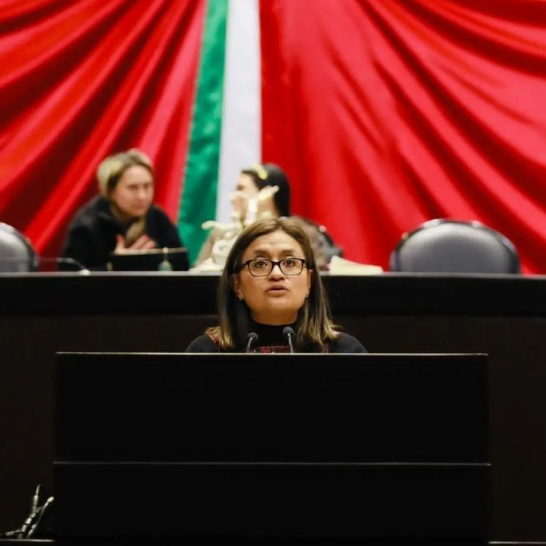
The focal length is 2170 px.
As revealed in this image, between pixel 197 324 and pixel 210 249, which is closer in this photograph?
pixel 197 324

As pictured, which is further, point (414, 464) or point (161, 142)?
point (161, 142)

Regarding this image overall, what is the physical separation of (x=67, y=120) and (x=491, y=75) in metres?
1.79

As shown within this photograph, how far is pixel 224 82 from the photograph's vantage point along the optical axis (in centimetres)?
926

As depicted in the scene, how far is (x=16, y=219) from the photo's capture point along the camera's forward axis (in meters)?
9.08

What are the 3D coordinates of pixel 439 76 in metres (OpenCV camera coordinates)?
(0.70, -0.82, 9.07)

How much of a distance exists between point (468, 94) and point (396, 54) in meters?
0.35

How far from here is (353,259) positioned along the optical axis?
30.1ft

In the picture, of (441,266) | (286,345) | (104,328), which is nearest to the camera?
(286,345)

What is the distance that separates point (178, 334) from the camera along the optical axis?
4.87m

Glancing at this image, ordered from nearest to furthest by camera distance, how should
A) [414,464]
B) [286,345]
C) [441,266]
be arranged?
[414,464], [286,345], [441,266]

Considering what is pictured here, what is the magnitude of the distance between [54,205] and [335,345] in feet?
16.8

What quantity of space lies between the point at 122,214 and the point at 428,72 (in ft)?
6.85

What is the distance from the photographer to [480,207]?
9094 millimetres

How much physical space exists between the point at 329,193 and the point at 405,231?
36 centimetres

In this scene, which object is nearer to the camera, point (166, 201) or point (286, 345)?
point (286, 345)

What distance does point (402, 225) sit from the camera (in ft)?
29.8

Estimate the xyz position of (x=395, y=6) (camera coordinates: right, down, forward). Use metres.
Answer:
(0.52, -1.12, 9.13)

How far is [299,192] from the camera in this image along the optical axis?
364 inches

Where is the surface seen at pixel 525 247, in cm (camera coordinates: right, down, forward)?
(106, -11, 909)

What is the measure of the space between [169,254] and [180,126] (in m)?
2.77

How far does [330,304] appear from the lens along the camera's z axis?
489cm

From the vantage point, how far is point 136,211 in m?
7.42
